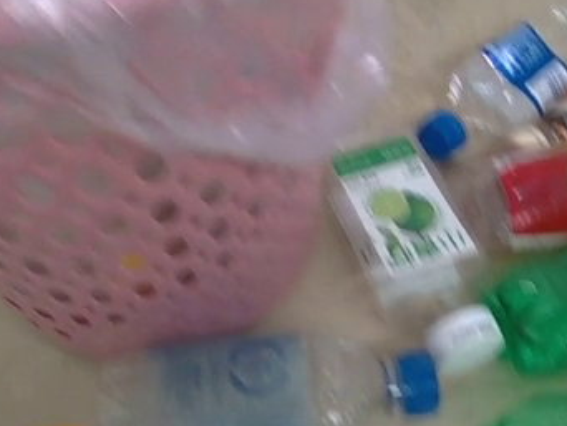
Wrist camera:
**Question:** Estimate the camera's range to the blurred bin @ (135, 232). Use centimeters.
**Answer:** around 25.2 cm

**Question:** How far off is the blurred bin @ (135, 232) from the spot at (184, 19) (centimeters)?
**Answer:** around 11.5 cm

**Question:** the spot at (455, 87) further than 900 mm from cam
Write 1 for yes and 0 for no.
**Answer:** 0

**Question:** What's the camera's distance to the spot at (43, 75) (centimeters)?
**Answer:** around 15.4 cm

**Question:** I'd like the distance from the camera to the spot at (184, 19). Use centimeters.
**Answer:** around 15.7 cm

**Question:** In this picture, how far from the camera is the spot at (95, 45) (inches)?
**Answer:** around 6.0 in

